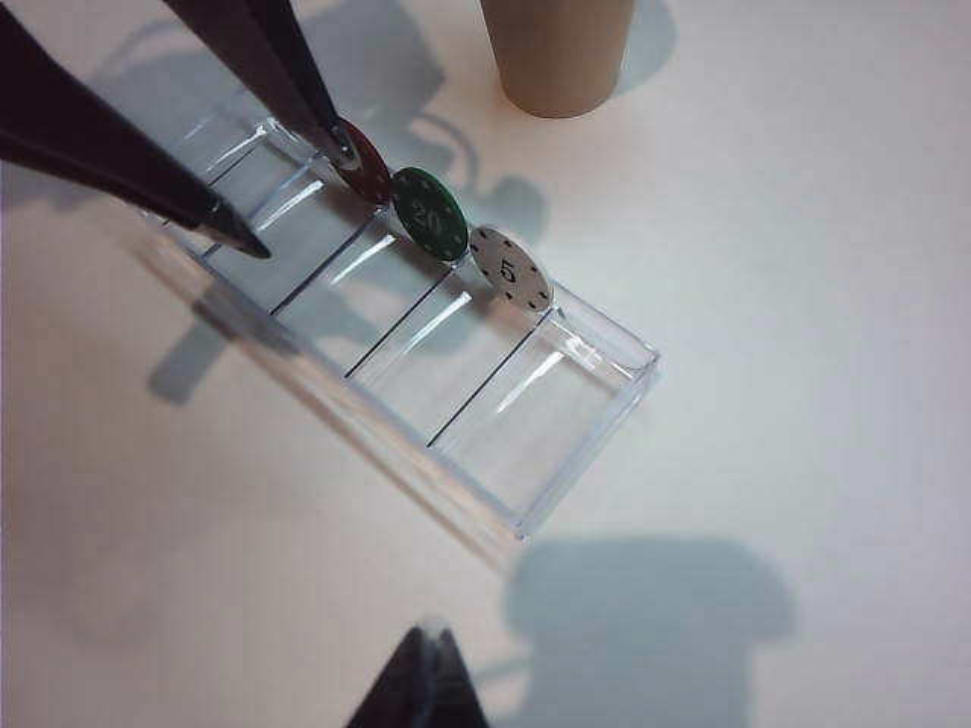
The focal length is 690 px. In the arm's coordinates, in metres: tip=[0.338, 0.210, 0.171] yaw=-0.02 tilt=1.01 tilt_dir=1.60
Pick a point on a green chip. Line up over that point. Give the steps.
Green chip: pixel (430, 213)
Spot straight below the gripper: (495, 672)
Error right in the image: about -0.026 m
Error up in the image: about 0.154 m
Image right, in the arm's axes = (cos(yaw), sin(yaw)) = (cos(-0.02), sin(-0.02)) = (1.000, -0.020)
Image up, in the arm's axes = (-sin(yaw), cos(yaw)) = (0.020, 1.000)
Move = error right * image right + error up * image up = -0.026 * (1.000, -0.020) + 0.154 * (0.020, 1.000) = (-0.023, 0.155) m
Target = tip + move = (0.338, 0.210) + (-0.023, 0.155) = (0.315, 0.365) m
Length of the move = sqrt((-0.023)^2 + 0.155^2) = 0.157 m
Lined up before the move (within 0.02 m)? 0.157 >= 0.02, so no
